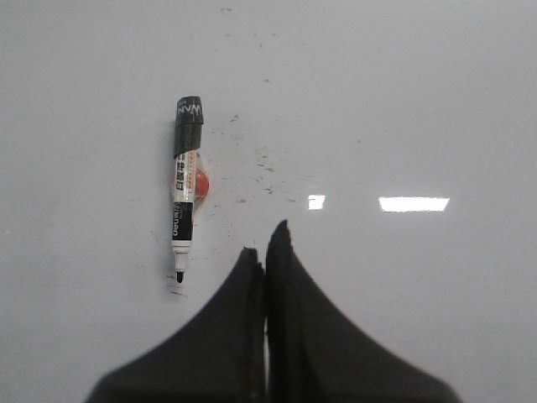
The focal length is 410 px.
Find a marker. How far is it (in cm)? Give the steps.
Pixel: (189, 117)
Edge pixels: (178, 281), (190, 97)
Span in pixels = sqrt((190 - 178)**2 + (281 - 97)**2) = 184 px
Actual span ~ 14.0 cm
Distance from the camera = focal length * actual span / span in pixels = 410 * 14.0 / 184 = 31.2 cm
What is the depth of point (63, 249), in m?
0.329
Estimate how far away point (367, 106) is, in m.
0.335
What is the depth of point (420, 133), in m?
0.331
